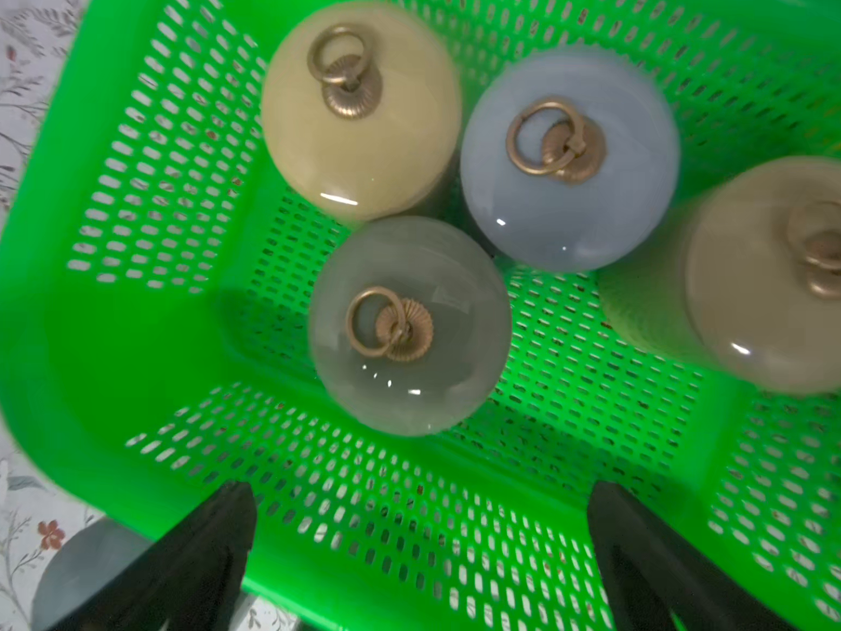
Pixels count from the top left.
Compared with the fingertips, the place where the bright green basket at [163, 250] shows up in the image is higher.
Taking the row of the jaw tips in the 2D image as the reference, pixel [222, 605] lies below it.
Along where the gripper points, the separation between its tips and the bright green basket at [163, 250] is 0.119 m.
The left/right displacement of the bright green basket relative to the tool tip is 0.138 m to the left.
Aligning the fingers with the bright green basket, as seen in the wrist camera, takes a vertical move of 0.024 m up.
